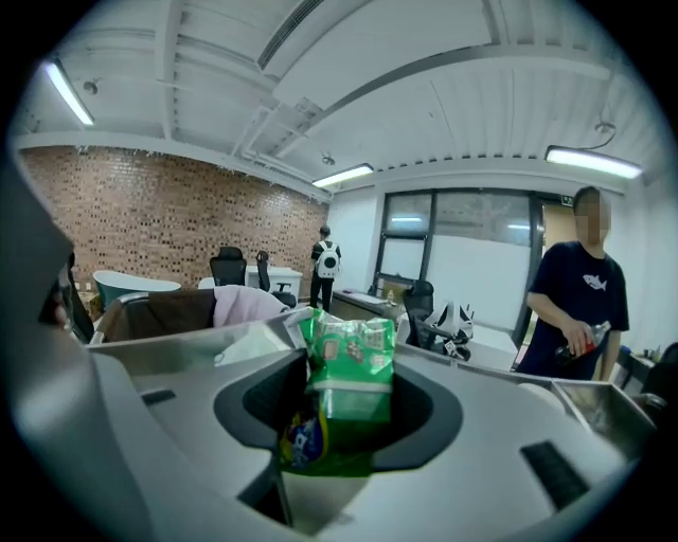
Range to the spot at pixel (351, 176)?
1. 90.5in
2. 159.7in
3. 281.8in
1
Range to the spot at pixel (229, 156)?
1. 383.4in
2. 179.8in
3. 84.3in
3
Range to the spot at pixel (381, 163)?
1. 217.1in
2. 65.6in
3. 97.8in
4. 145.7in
3
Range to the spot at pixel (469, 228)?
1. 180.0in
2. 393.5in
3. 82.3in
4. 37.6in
3
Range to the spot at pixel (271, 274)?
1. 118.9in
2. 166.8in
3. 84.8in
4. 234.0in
1
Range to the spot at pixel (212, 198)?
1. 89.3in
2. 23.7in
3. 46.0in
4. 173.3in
1
